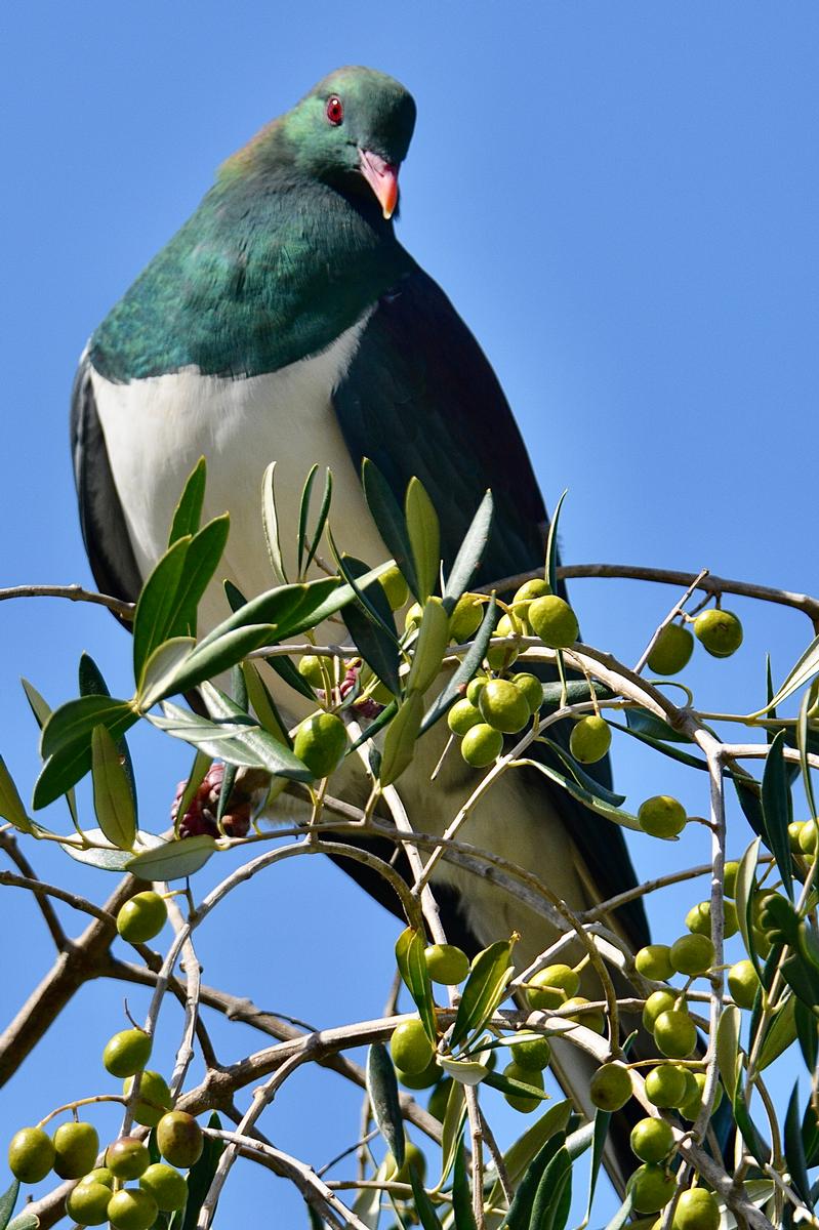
what depth is the cluster of olives located at 706,633 at
Measure in centimetres.
101.0
what depth is the narrow green leaf located at 777,811 at
Measure in centimetres.
93.6
what depth is point 213,654 at
Measure in centimetres.
87.8
what depth is point 51,767 at
Measure in centimetres.
91.2
